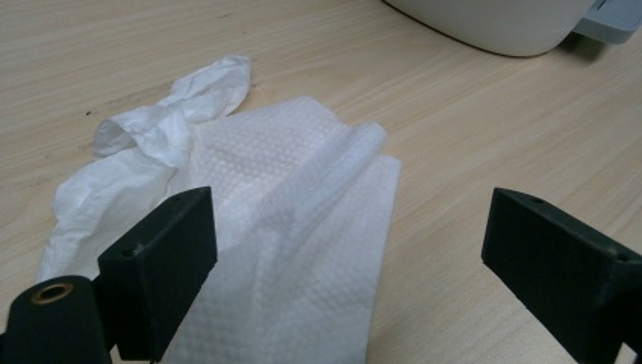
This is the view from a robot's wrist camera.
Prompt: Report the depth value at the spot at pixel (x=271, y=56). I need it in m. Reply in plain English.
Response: The camera is separated from the spot at pixel (x=271, y=56) by 0.220 meters.

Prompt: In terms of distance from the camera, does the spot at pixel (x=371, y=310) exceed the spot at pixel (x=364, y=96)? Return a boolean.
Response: false

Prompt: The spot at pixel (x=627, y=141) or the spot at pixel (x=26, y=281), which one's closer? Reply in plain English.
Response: Of the spot at pixel (x=26, y=281) and the spot at pixel (x=627, y=141), the lower depth value goes to the spot at pixel (x=26, y=281).

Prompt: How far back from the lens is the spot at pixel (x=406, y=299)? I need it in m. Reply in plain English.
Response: The spot at pixel (x=406, y=299) sits 0.136 meters from the camera.

